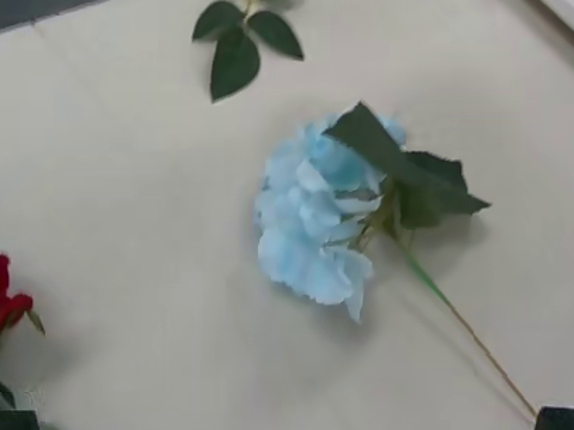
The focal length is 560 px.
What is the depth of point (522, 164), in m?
0.504
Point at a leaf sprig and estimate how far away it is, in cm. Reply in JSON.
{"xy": [236, 61], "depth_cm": 44.8}
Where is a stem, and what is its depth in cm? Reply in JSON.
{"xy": [416, 268], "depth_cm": 40.4}
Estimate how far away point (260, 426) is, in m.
0.314
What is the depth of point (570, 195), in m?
0.504
